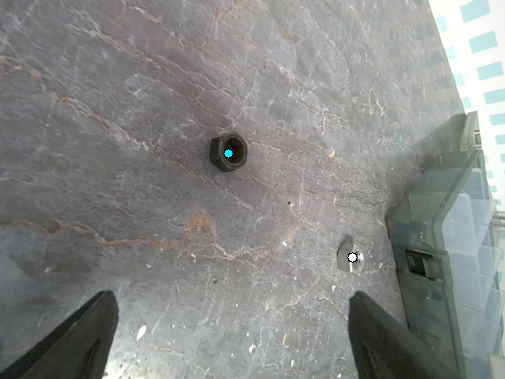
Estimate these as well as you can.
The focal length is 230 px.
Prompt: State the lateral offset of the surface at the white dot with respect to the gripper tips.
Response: right 110 millimetres

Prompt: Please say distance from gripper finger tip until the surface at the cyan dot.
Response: about 80 millimetres

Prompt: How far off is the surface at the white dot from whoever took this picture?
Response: about 208 millimetres

